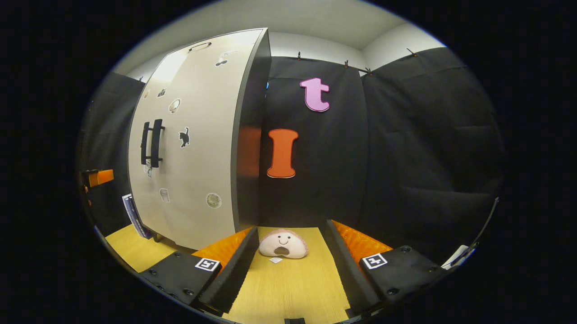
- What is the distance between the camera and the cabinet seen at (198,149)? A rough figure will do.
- 32cm.
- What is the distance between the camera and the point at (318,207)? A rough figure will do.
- 91cm.
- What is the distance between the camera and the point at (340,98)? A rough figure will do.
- 89cm.
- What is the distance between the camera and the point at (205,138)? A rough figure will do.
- 32cm.
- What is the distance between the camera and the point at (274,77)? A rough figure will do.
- 79cm.
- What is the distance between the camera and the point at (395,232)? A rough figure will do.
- 63cm.
